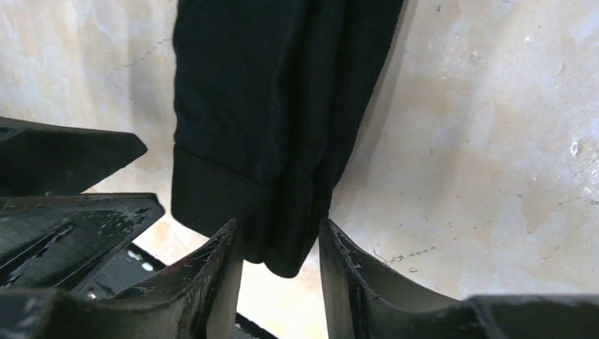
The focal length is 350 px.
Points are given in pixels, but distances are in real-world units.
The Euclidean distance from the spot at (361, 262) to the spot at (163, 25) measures 16 centimetres.
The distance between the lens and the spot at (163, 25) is 18 centimetres.
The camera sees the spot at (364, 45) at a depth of 12 centimetres.
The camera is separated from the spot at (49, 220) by 13 centimetres.
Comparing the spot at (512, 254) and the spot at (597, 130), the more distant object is the spot at (512, 254).
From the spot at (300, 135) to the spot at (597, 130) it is 10 centimetres.
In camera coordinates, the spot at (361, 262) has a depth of 10 centimetres.
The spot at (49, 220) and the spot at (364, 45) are 13 centimetres apart.
